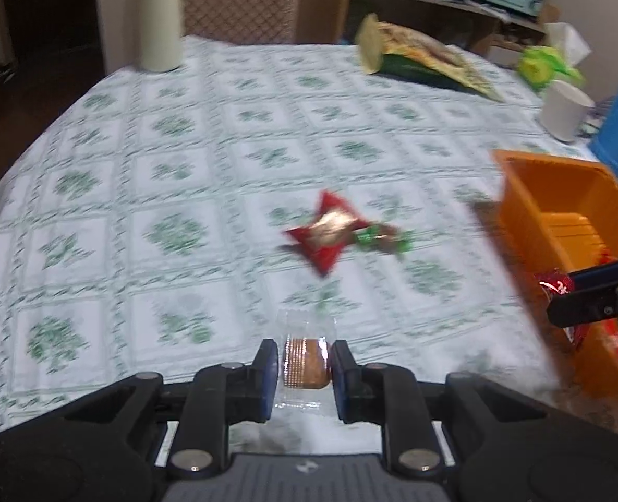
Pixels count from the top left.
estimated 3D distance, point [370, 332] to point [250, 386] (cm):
18.5
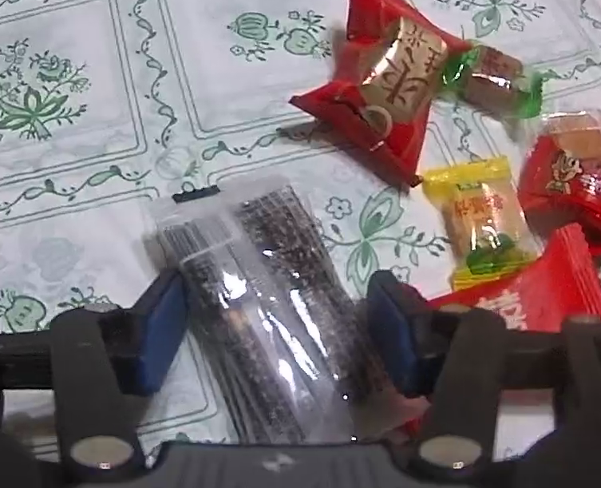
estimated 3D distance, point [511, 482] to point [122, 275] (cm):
13.7
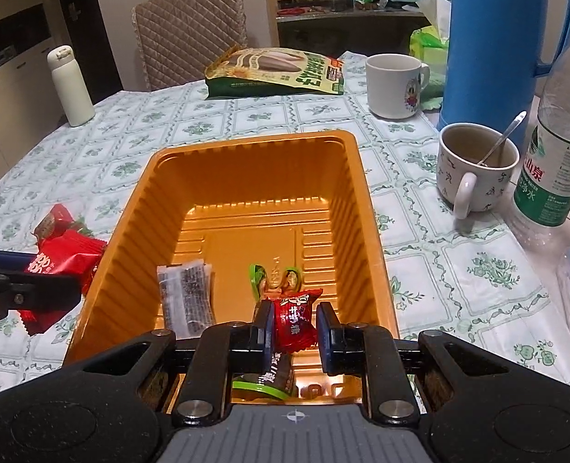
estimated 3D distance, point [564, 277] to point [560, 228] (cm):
8.3
